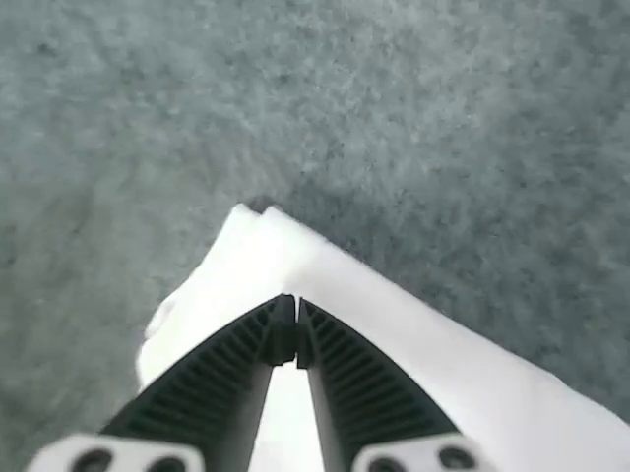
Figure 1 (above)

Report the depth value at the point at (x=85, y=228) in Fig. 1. Roughly 6.0 in
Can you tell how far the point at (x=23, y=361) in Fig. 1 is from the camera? Roughly 6.3 in
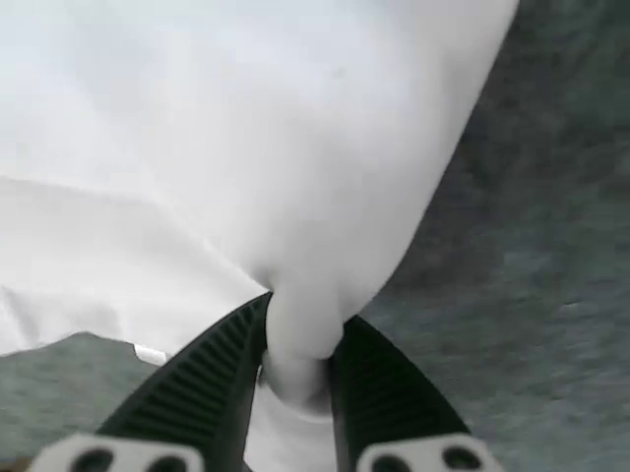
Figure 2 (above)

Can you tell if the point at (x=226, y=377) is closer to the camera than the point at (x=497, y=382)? Yes
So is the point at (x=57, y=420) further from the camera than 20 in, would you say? No
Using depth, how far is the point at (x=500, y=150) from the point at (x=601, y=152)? Roughly 1.1 in
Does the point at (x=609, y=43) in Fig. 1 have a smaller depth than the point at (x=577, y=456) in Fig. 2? Yes
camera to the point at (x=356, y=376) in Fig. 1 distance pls Roughly 3.9 in
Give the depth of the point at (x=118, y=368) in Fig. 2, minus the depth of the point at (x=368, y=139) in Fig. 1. 2.1 in
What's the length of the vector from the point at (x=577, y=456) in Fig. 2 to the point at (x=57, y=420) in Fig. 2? Roughly 10.0 in
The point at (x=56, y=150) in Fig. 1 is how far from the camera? Roughly 5.8 in
